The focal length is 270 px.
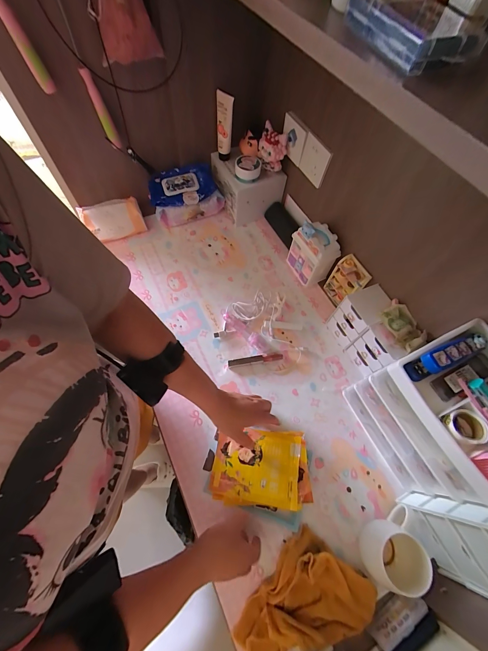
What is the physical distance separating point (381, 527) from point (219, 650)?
1.676 feet

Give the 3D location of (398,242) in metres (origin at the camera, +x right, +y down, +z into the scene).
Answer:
(0.379, -0.205, 0.668)

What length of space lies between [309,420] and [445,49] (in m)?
0.565

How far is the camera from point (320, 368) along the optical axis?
0.638 meters

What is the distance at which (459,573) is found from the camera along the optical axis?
1.489 ft

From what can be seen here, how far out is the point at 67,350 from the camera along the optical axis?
8.50 inches

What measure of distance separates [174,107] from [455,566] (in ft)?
3.331

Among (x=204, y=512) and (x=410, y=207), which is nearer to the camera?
(x=204, y=512)

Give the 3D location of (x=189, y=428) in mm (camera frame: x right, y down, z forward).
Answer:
(-114, 214, 569)

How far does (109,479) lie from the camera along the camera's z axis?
1.165ft

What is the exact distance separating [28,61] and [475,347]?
886mm

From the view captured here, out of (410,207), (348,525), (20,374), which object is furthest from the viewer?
(410,207)

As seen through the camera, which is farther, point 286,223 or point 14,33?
point 286,223

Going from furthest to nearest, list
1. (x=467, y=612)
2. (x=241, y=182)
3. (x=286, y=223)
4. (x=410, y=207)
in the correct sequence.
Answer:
(x=286, y=223), (x=241, y=182), (x=410, y=207), (x=467, y=612)

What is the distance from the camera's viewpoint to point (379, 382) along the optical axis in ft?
1.585

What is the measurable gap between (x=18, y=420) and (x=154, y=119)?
2.348 ft

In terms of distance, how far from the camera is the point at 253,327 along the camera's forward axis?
0.667 meters

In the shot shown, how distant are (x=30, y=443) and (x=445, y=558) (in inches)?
25.60

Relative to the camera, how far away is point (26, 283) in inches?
7.54

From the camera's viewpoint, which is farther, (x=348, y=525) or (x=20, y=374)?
(x=348, y=525)

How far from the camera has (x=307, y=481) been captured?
50.3 centimetres

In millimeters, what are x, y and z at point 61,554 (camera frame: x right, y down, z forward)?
(-137, 171, 204)

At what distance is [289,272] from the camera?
2.466 ft
